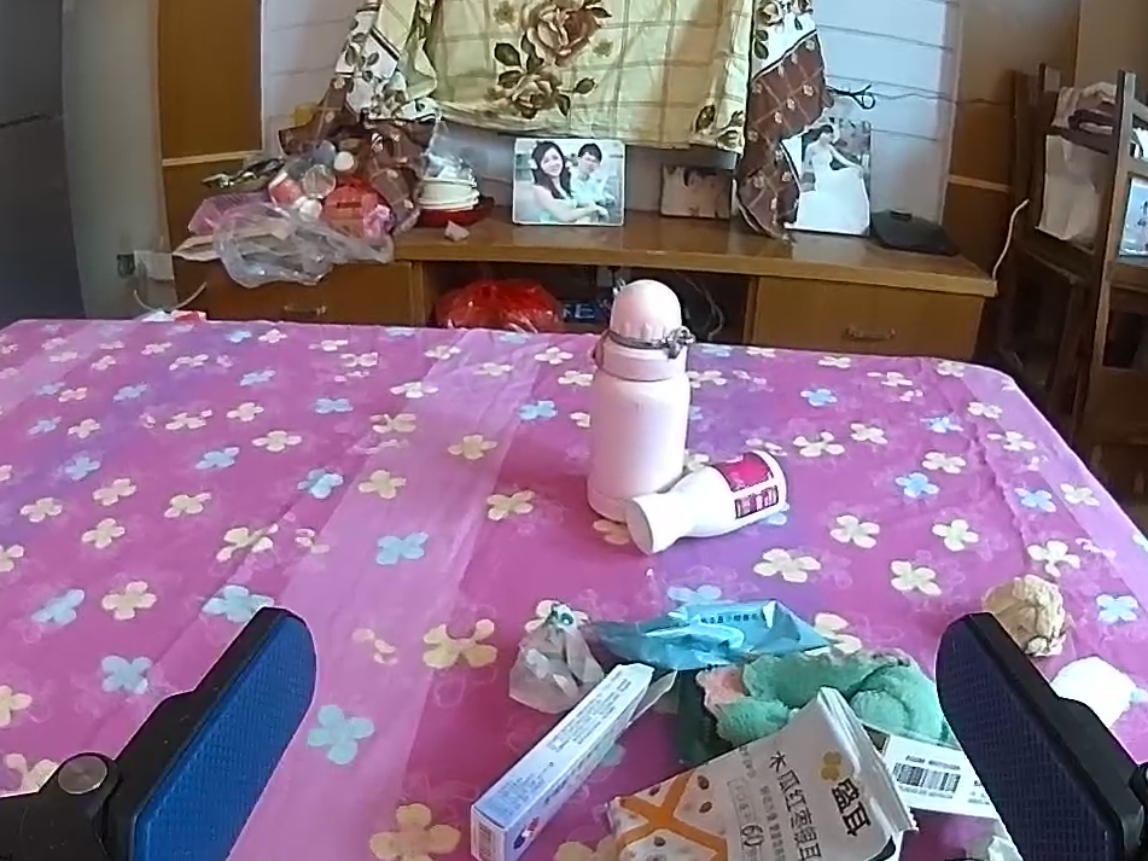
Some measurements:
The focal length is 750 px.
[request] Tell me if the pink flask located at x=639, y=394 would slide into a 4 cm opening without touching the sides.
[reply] no
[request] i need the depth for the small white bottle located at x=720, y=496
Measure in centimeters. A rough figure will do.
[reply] 50
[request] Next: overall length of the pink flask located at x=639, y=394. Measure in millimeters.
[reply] 147
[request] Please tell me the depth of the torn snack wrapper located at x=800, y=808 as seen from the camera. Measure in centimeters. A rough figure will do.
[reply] 25
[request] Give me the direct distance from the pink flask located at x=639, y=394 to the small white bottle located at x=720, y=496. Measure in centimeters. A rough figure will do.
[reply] 9
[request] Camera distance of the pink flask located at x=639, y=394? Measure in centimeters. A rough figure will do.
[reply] 49
